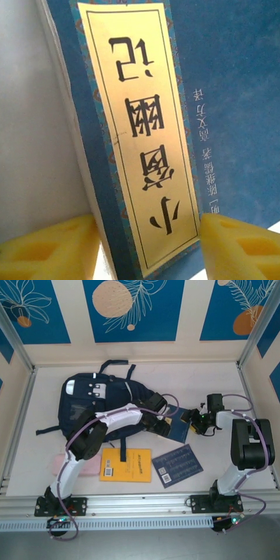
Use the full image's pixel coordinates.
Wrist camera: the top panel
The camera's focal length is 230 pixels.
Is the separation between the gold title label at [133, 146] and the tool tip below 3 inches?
yes
